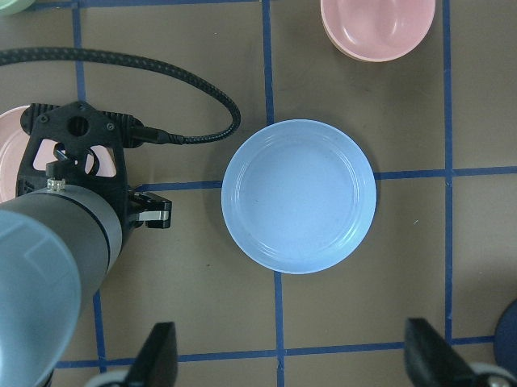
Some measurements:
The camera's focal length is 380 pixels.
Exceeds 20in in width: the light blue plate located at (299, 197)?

No.

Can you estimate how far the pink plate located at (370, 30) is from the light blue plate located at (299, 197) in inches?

9.3in.

